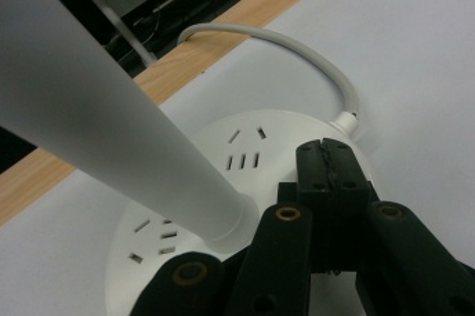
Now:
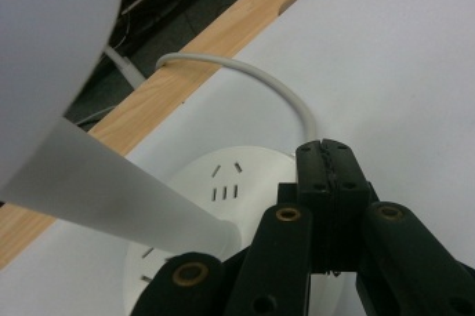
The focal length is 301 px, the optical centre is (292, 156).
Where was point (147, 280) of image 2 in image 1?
[136, 261]
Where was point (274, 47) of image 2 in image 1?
[309, 18]
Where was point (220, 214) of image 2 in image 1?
[235, 185]
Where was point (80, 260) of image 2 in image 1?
[69, 234]
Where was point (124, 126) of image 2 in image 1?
hidden
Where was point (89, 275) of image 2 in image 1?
[75, 252]
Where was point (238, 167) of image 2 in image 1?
[261, 133]
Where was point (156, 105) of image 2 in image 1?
[174, 78]
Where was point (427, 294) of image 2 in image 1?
on the gripper
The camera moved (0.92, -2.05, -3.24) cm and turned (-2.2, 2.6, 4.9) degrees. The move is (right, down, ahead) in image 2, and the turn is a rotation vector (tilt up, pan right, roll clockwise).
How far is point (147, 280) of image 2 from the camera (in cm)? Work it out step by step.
Match in image 1: (136, 261)
Lens distortion: small
Without the rotation = (136, 261) rotated by (2.2, -2.6, -4.9) degrees = (130, 264)
Disparity in x = 130 - 147 = -17 px
Pixels from centre = 130 - 292 = -162 px
Depth = (focal length · move right - pixels from centre · move ahead) / disparity = (301 · 0.92 - (-162) · (-3.24)) / (-17) = (276.92 - 524.88) / (-17) = -247.96 / (-17) = 14.6 cm
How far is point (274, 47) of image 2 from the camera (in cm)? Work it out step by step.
Match in image 1: (309, 18)
Lens distortion: small
Without the rotation = (309, 18) rotated by (2.2, -2.6, -4.9) degrees = (283, 3)
Disparity in y = 3 - 47 = -44 px
Pixels from centre = 3 - 156 = -153 px
Depth = (focal length · move down - pixels from centre · move ahead) / disparity = (301 · (-2.05) - (-153) · (-3.24)) / (-44) = (-617.05 - 495.72) / (-44) = -1112.77 / (-44) = 25.3 cm
